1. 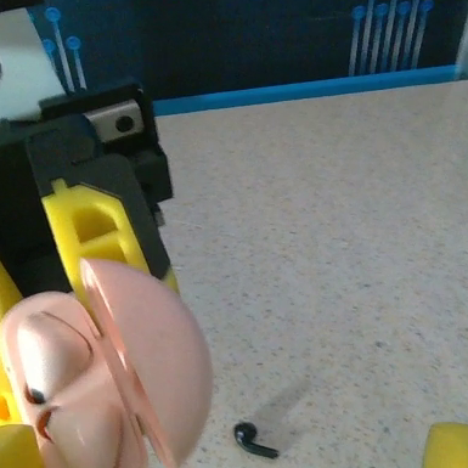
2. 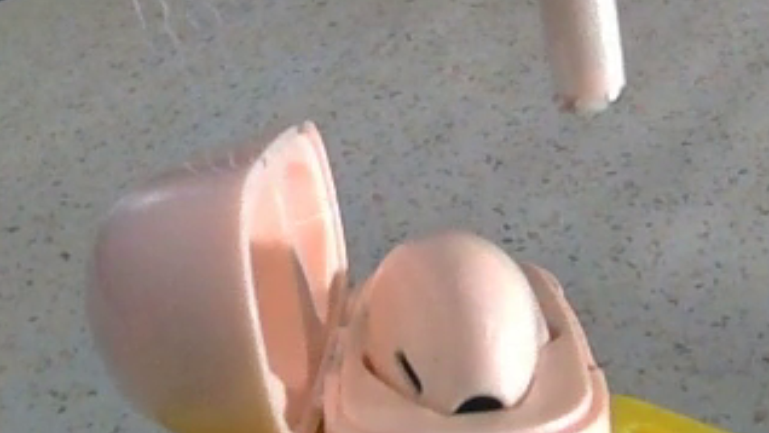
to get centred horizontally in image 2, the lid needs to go right.
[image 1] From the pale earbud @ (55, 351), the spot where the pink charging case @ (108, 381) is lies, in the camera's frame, 1.0 centimeters right, 0.7 centimeters down and 0.3 centimeters forward.
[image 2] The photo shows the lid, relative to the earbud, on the left.
